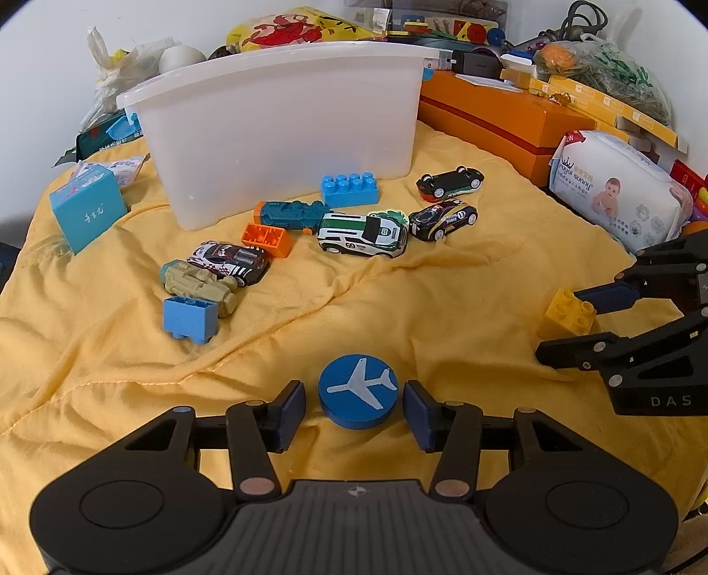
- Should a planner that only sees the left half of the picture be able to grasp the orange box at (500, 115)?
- No
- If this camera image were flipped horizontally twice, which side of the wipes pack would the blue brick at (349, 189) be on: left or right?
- Left
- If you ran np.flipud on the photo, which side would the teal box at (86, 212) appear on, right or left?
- Left
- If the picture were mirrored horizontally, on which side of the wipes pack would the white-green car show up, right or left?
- Right
